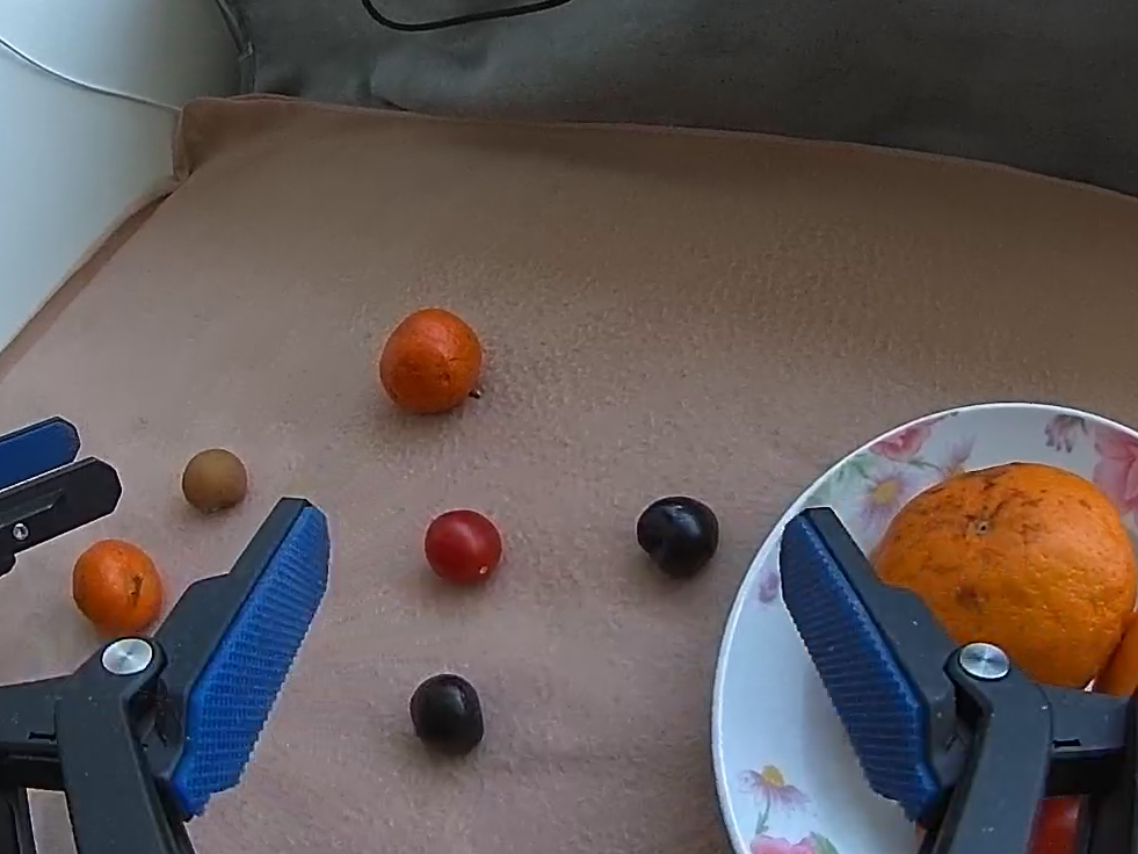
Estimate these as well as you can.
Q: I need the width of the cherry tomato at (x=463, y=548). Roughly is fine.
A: 1 in.
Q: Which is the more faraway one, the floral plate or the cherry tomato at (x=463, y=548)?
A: The cherry tomato.
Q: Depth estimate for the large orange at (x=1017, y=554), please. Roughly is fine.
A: 5 in.
